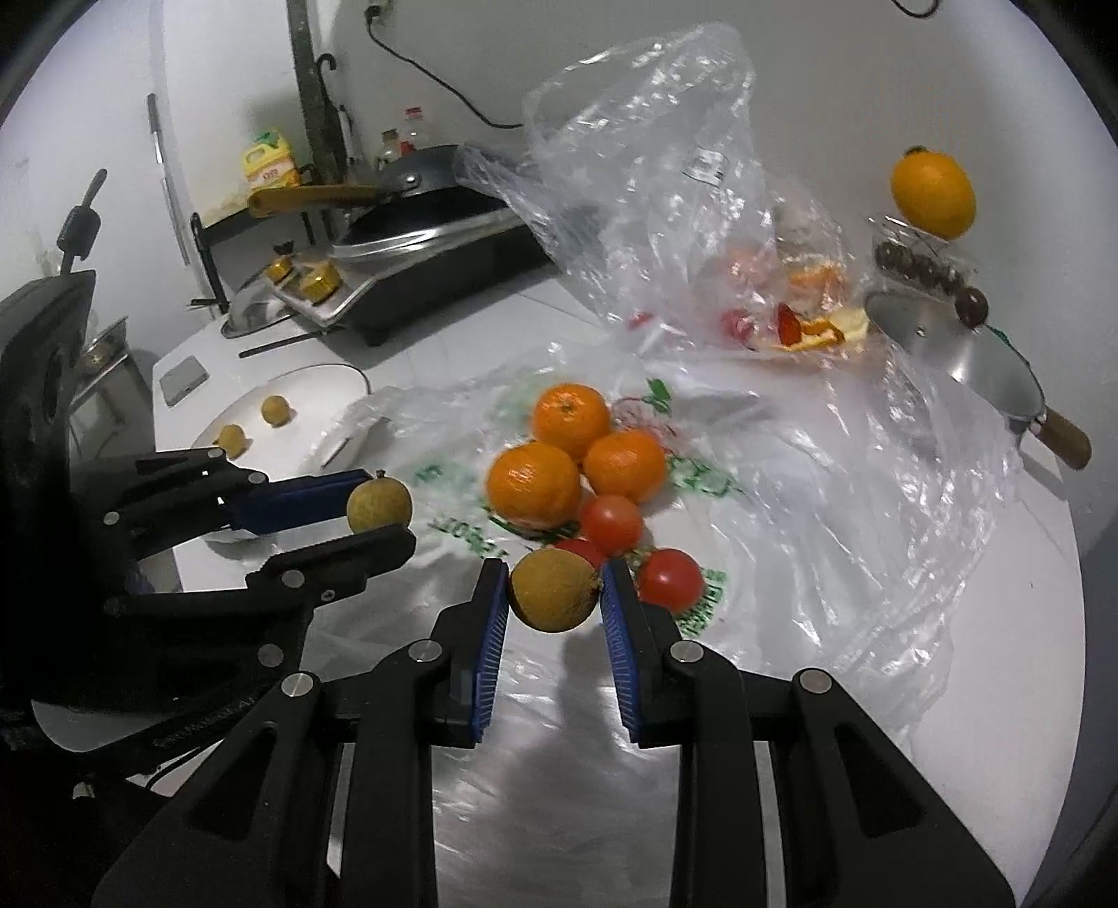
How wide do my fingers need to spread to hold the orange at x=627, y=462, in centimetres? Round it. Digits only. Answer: 4
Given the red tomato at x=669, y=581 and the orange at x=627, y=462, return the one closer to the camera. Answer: red tomato
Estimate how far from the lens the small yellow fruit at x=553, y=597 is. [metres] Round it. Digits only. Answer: 0.11
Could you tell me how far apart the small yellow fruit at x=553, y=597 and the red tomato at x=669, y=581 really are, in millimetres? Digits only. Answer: 70
